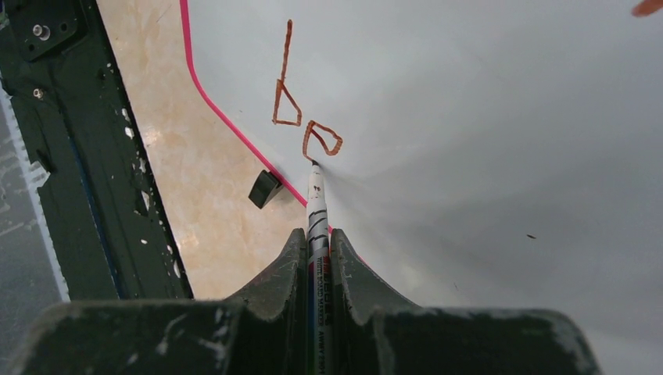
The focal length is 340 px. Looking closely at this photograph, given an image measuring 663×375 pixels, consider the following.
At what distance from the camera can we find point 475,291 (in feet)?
0.515

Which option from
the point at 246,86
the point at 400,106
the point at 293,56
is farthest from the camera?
the point at 246,86

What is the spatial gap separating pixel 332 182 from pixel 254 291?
115mm

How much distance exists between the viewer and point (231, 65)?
19.1 cm

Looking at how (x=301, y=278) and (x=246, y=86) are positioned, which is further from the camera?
(x=246, y=86)

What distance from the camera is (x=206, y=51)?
20.2 centimetres

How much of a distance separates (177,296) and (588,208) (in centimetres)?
28.8

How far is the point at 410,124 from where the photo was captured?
12.8cm

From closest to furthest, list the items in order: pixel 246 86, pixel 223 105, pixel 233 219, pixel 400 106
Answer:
1. pixel 400 106
2. pixel 246 86
3. pixel 223 105
4. pixel 233 219

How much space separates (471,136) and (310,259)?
0.220 ft

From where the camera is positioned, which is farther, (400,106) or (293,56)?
(293,56)

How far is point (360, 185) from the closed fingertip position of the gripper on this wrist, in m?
0.037

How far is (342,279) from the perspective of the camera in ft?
0.290

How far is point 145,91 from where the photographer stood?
28.8 cm

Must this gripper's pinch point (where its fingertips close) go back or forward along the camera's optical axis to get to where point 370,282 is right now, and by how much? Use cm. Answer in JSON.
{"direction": "back", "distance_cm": 6.2}

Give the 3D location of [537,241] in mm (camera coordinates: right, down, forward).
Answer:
(73, 18, 119)

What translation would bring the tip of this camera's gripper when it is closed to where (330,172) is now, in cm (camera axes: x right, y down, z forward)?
(0.3, -3.0, 3.6)

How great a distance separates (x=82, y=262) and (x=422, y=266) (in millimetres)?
301

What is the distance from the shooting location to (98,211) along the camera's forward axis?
30.0 centimetres

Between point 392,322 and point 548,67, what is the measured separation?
8.6 centimetres

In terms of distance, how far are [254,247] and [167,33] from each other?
0.633 ft

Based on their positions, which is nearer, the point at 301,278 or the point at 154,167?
the point at 301,278

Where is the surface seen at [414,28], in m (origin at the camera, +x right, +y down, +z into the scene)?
(0.026, -0.050, 0.105)

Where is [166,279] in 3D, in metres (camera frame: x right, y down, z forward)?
(-0.141, 0.076, 0.286)

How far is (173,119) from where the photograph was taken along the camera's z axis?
0.282 m

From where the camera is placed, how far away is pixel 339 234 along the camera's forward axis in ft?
0.427

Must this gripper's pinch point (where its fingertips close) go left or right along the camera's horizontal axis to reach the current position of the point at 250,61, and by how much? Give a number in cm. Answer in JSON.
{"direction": "left", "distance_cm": 3.8}
